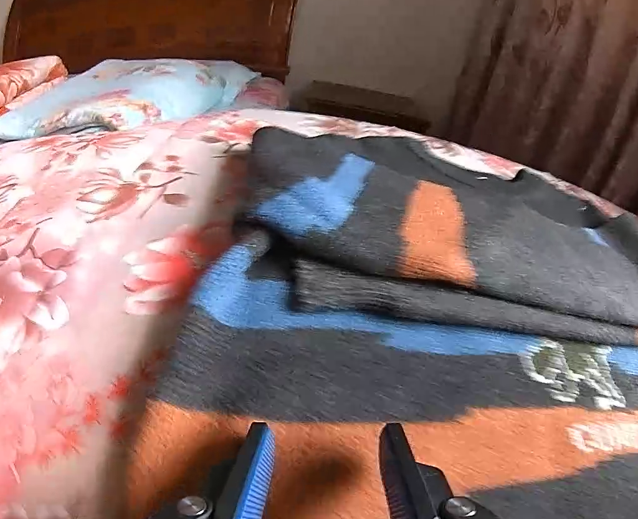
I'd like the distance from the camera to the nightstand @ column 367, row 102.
58.0 inches.
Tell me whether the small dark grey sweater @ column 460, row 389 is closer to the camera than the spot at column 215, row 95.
Yes.
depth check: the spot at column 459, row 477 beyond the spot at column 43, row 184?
No.
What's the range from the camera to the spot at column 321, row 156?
11.2 inches.
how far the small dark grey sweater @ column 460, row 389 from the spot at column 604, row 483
3.4 inches.
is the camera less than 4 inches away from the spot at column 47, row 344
No.
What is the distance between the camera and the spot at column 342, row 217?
8.1 inches.
